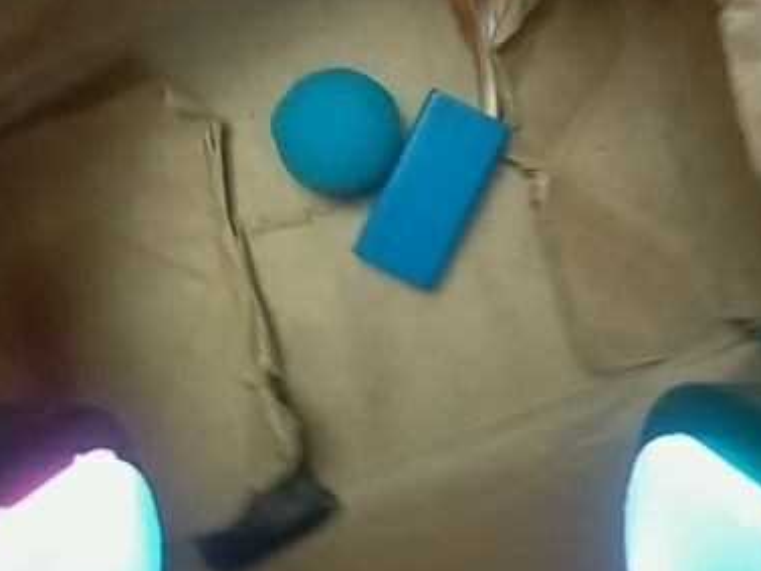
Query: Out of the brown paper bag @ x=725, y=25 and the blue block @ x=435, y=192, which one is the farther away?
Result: The blue block.
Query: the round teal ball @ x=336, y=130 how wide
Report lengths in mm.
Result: 42 mm.
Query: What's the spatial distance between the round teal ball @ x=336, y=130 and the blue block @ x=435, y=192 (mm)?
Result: 38 mm.
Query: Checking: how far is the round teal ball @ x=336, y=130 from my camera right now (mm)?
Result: 213 mm.
